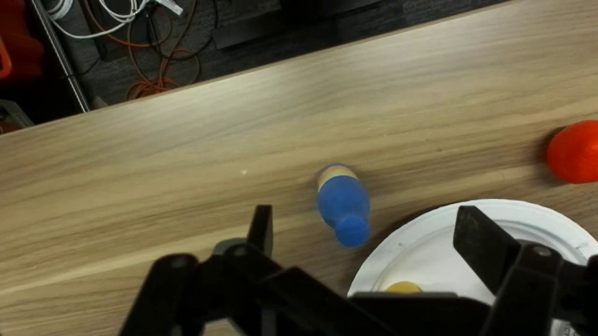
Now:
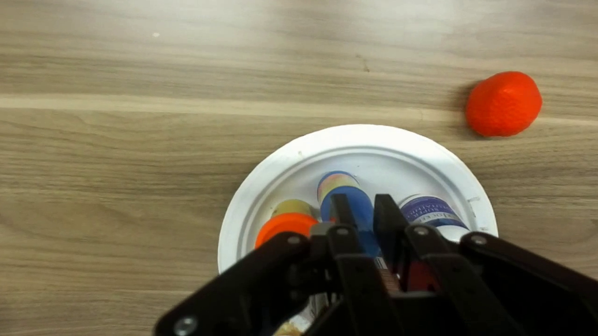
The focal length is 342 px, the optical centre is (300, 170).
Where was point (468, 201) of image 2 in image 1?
[576, 249]
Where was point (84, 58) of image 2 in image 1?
[187, 207]
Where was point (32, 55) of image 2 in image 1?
[145, 216]
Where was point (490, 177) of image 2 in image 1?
[588, 214]
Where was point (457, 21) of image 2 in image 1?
[515, 84]
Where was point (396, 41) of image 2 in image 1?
[461, 117]
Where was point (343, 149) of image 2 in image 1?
[439, 230]
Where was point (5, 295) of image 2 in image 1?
out of view
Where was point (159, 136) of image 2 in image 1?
hidden
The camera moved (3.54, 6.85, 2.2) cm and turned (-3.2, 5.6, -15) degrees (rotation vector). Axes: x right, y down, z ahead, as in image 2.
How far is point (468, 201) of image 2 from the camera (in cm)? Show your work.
In image 1: (576, 249)
Lens distortion: small
Corrected for the turn = (576, 249) rotated by (3.2, -5.6, 15) degrees = (497, 284)
Shift in y = 284 - 201 = 83 px
Pixels from centre = 284 - 170 = 114 px
Depth = (focal length * move down - pixels from centre * move ahead) / shift = (342 * 6.85 - 114 * 2.2) / 83 = (2342.7 - 250.8) / 83 = 2091.9 / 83 = 25.2 cm
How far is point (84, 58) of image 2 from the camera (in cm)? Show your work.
In image 1: (187, 207)
Lens distortion: small
Corrected for the turn = (187, 207) rotated by (3.2, -5.6, 15) degrees = (146, 153)
Shift in y = 153 - 58 = 95 px
Pixels from centre = 153 - 170 = -17 px
Depth = (focal length * move down - pixels from centre * move ahead) / shift = (342 * 6.85 - (-17) * 2.2) / 95 = (2342.7 - (-37.4)) / 95 = 2380.1 / 95 = 25.1 cm
